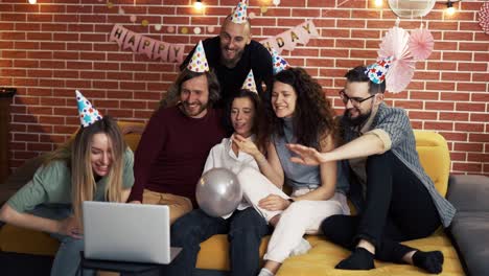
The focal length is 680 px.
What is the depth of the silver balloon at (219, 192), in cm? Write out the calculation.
Opposite edges: (219, 167), (219, 217)
Real size ≈ 21.3 cm
Size in pixels = 217 − 167 = 50 px
Distance from the camera = focal length × real size ÷ size in pixels = 680 × 21.3 ÷ 50 = 289.7 cm
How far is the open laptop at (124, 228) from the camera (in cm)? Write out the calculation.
Opposite edges: (83, 230), (169, 235)
Real size ≈ 29.9 cm
Size in pixels = √((169 − 83)² + (235 − 230)²) = 86 px
Distance from the camera = focal length × real size ÷ size in pixels = 680 × 29.9 ÷ 86 = 236.4 cm
